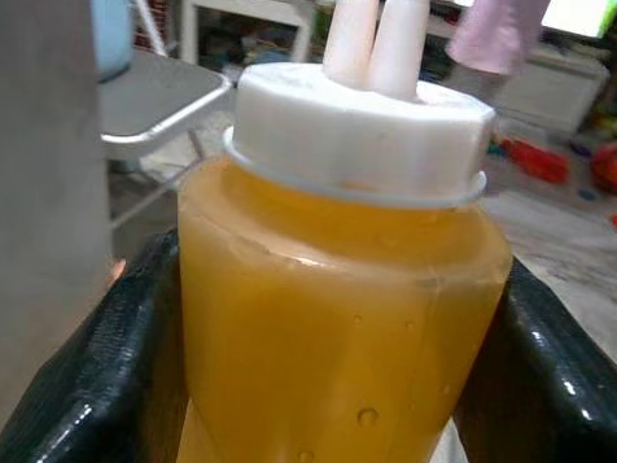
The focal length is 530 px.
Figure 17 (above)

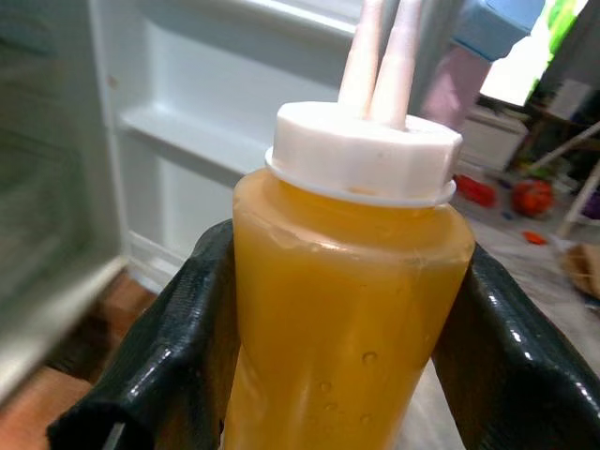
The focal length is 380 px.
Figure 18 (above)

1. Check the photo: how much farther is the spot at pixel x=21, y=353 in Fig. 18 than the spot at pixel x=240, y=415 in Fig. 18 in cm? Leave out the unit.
48.3
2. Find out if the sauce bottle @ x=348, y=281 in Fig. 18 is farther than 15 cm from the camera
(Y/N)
N
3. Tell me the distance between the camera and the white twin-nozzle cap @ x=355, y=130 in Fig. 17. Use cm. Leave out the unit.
5.7
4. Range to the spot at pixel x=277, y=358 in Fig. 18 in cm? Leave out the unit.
7.3
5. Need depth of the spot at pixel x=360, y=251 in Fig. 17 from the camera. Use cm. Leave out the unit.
6.1
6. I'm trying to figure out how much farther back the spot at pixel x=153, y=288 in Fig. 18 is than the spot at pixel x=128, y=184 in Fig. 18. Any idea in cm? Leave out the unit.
16.0
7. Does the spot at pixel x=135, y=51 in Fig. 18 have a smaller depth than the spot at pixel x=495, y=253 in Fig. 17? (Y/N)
N
